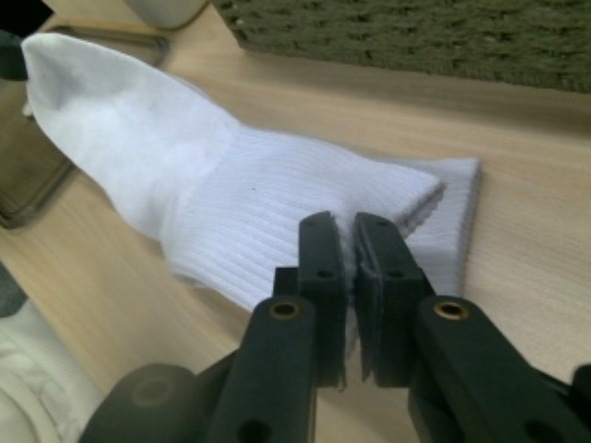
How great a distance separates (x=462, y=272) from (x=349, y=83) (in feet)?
0.44

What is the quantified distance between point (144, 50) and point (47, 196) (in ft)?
0.52

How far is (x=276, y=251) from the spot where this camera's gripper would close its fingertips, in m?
0.02

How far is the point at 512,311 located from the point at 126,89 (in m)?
0.22

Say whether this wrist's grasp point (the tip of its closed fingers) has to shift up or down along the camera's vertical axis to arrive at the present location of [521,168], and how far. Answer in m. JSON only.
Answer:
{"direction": "up", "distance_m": 0.028}

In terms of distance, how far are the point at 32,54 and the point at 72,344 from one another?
0.566 feet

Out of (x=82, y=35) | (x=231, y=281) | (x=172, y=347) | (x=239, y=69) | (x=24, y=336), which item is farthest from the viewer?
(x=82, y=35)

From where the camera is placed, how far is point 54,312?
0.25 metres

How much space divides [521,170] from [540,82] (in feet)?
0.15

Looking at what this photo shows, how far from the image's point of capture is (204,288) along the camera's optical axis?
208 millimetres

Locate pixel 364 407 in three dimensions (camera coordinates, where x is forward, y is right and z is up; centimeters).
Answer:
(14.8, 2.6, -6.9)

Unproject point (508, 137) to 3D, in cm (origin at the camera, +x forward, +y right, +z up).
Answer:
(17.3, 9.4, 3.7)

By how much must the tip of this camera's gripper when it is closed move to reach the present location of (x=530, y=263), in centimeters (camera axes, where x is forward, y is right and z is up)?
(3.3, 7.5, -0.9)

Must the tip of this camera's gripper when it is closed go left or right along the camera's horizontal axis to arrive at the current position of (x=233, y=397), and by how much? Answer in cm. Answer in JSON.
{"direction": "left", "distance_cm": 2.0}

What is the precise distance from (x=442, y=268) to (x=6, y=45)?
0.28m

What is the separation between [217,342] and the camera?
18.9 centimetres

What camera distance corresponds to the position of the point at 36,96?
25.8 centimetres

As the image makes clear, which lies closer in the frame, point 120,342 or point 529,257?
point 529,257

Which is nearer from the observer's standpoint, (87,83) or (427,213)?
(427,213)

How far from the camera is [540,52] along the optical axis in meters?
0.16

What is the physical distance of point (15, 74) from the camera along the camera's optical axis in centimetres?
25.3

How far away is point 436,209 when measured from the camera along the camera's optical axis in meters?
0.16

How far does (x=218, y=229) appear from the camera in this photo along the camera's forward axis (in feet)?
0.49

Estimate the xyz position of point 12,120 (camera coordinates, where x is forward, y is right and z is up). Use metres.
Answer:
(0.430, -0.300, 0.107)

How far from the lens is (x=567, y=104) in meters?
0.17

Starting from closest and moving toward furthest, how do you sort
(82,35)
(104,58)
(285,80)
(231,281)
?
(231,281), (104,58), (285,80), (82,35)
